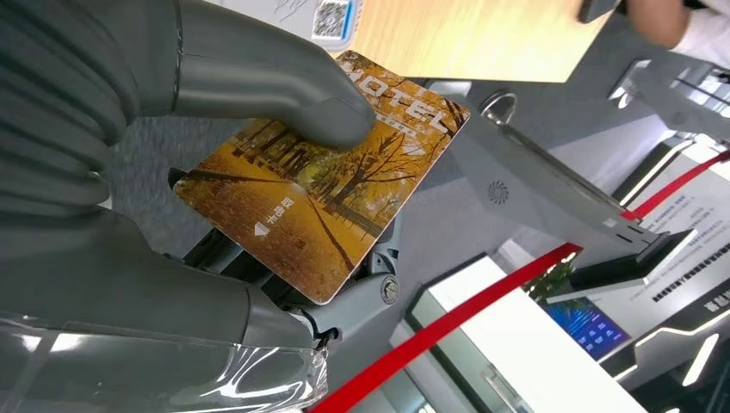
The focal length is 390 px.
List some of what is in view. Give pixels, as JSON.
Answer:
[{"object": "card", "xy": [318, 202]}]

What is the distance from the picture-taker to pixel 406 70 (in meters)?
0.345

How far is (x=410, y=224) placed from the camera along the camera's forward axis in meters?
2.505
